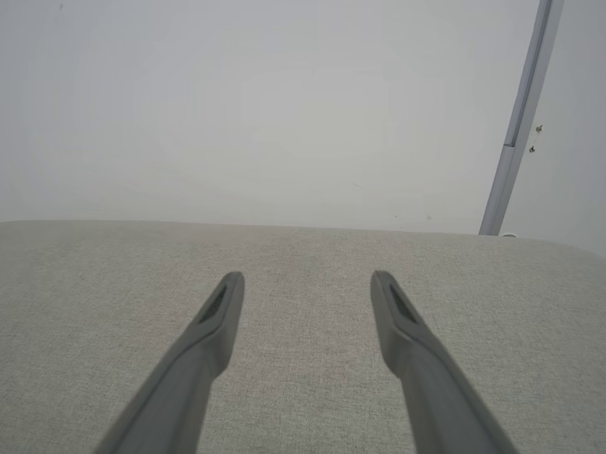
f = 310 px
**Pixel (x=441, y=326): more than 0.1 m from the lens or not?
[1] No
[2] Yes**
[2]

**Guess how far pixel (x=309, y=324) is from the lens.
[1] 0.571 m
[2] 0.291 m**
[2]

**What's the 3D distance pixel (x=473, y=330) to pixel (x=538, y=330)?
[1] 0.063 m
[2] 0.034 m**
[1]

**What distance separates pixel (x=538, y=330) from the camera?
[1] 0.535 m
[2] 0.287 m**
[2]

